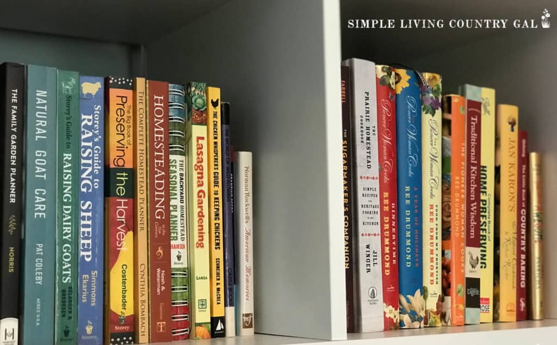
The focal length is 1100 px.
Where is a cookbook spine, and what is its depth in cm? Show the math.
Pixel: (385, 193)
Edge pixels: (383, 64), (390, 329)
Span in pixels = √((390 − 383)² + (329 − 64)²) = 265 px
Real span ≈ 25.3 cm
Depth = focal length × real span / span in pixels = 1100 × 25.3 / 265 = 105.0 cm
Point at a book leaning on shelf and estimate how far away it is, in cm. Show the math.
Pixel: (244, 243)
Edge pixels: (242, 151), (246, 335)
Span in pixels = √((246 − 242)² + (335 − 151)²) = 184 px
Real span ≈ 16.9 cm
Depth = focal length × real span / span in pixels = 1100 × 16.9 / 184 = 101.0 cm
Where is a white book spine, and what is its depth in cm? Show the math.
Pixel: (367, 199)
Edge pixels: (363, 61), (369, 330)
Span in pixels = √((369 − 363)² + (330 − 61)²) = 269 px
Real span ≈ 25.2 cm
Depth = focal length × real span / span in pixels = 1100 × 25.2 / 269 = 103.0 cm
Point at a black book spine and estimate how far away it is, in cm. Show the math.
Pixel: (347, 192)
Edge pixels: (345, 66), (349, 330)
Span in pixels = √((349 − 345)² + (330 − 66)²) = 264 px
Real span ≈ 24.7 cm
Depth = focal length × real span / span in pixels = 1100 × 24.7 / 264 = 102.9 cm
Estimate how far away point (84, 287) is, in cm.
91.9
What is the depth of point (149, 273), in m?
0.946
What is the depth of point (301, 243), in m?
0.985
